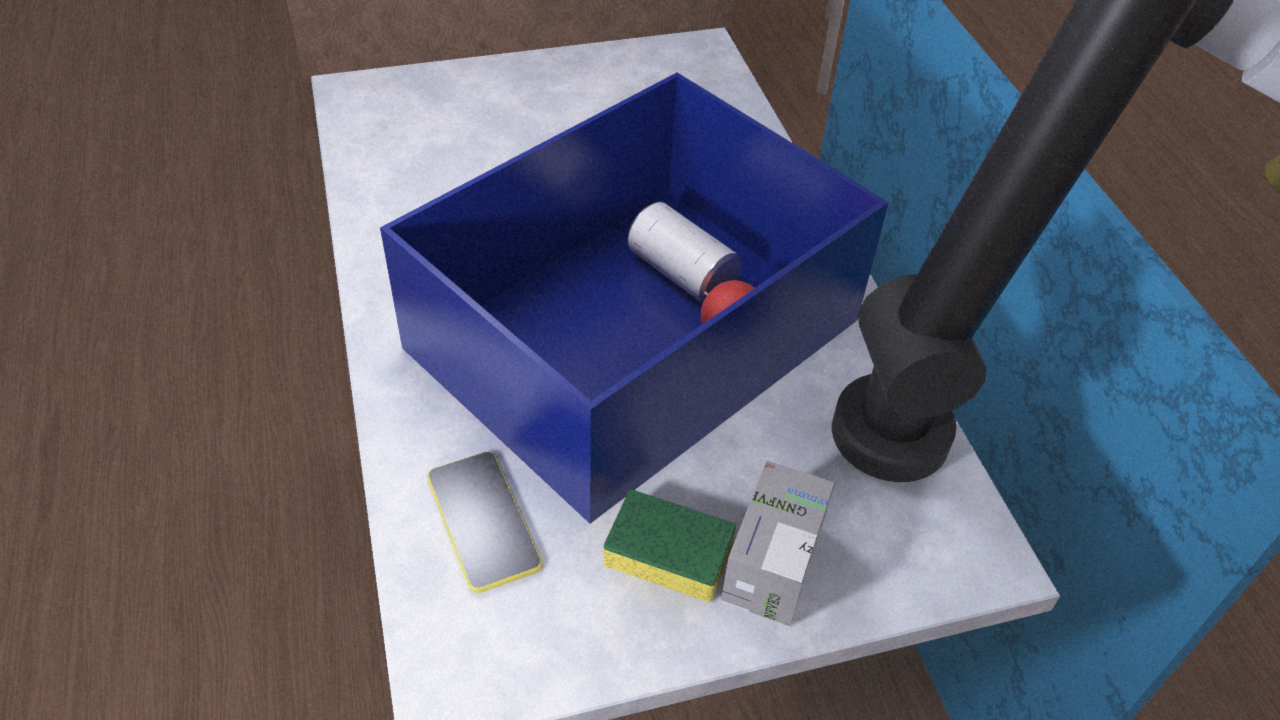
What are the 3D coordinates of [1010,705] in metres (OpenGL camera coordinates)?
(0.527, -0.491, -1.562)

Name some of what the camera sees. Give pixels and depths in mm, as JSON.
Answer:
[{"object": "can", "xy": [682, 250], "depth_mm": 1197}, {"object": "sponge", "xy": [669, 545], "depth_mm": 978}]

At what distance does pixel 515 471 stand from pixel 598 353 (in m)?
0.173

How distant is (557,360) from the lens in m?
1.163

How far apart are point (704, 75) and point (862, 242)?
0.526 m

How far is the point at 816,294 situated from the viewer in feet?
3.609

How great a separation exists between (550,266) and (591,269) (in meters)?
0.047

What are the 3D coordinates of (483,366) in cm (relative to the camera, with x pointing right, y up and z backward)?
(-14.7, -0.6, -102.8)

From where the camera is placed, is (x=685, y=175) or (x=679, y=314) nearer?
(x=679, y=314)

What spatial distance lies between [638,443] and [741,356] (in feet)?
0.450

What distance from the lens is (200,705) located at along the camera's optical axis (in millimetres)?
1736

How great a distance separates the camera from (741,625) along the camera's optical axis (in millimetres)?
966

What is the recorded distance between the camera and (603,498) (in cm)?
102.0

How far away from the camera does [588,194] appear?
4.063 feet

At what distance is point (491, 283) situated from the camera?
1.205 m

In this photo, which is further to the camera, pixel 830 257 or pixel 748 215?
pixel 748 215

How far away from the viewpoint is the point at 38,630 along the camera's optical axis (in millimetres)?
1811

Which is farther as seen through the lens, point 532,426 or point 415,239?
point 415,239
